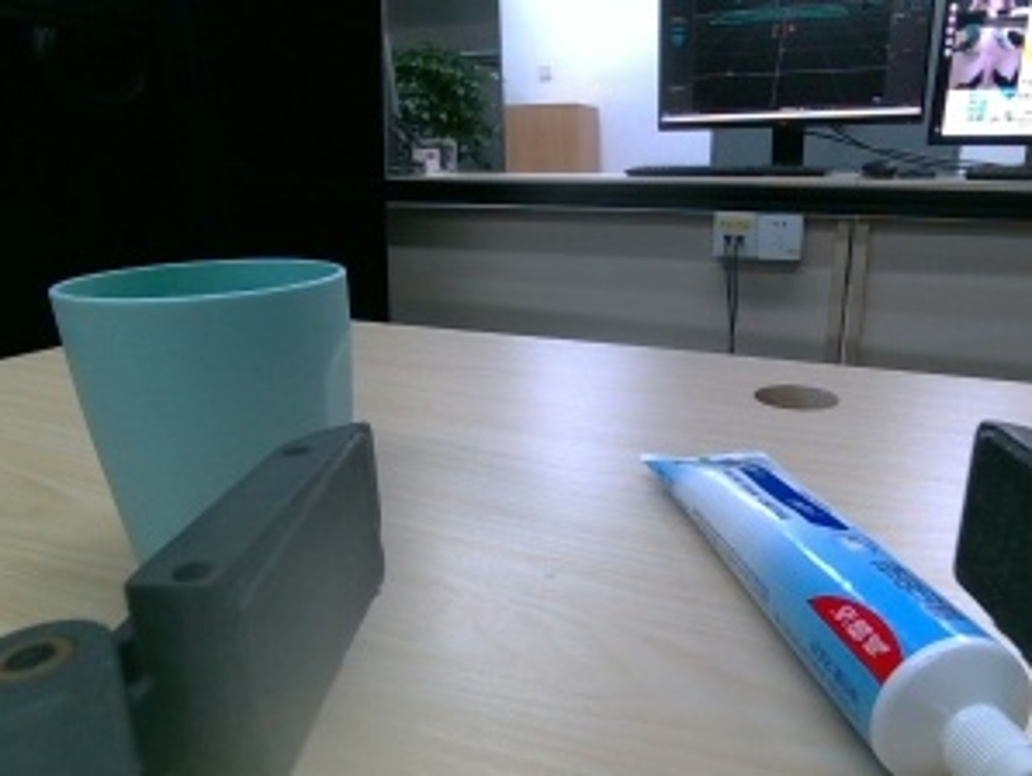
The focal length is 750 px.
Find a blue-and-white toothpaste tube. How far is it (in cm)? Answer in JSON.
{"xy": [926, 684], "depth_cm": 15.7}
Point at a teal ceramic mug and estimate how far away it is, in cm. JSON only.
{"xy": [206, 341], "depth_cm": 20.8}
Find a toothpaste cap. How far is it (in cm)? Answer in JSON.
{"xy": [1006, 767], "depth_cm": 14.0}
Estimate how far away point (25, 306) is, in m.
1.175
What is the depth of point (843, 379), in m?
0.477
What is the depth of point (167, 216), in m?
1.343
